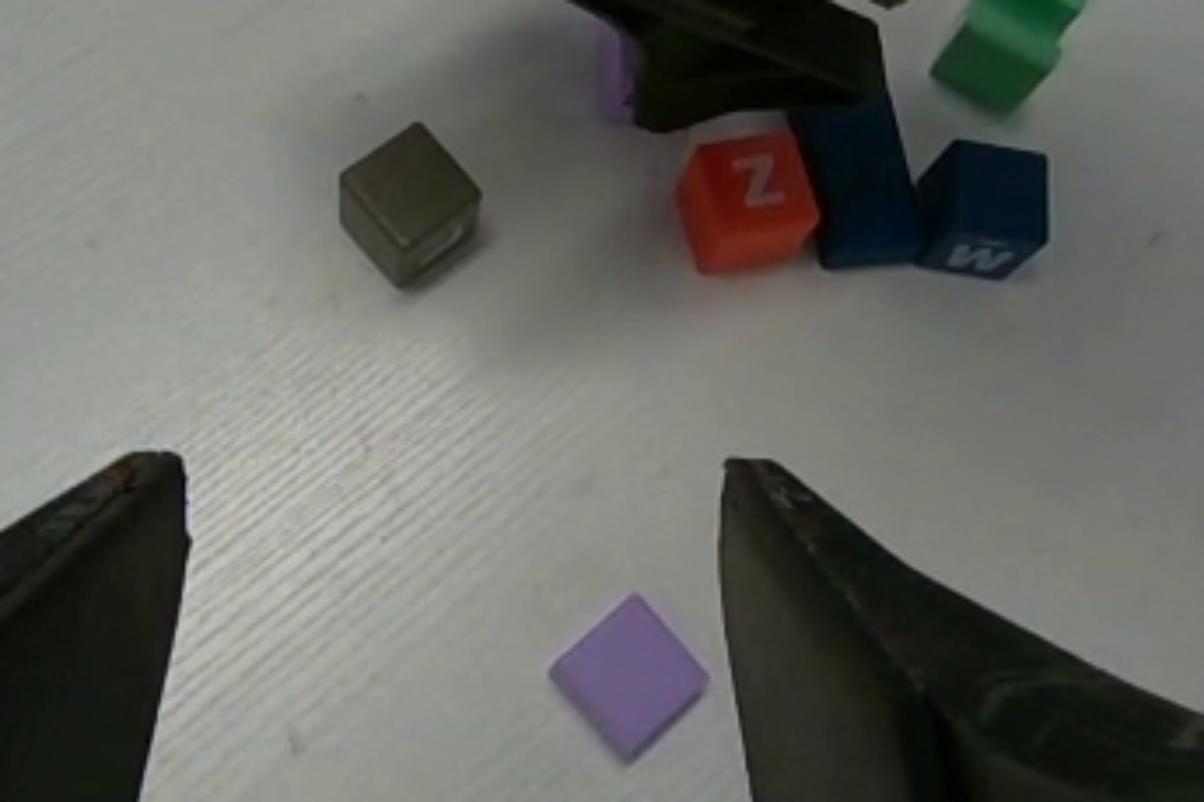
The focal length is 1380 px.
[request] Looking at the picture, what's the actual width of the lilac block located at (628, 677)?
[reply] 3.2 cm
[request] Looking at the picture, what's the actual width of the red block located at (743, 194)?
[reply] 3.5 cm
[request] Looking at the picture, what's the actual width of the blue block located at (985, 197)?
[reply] 3.5 cm
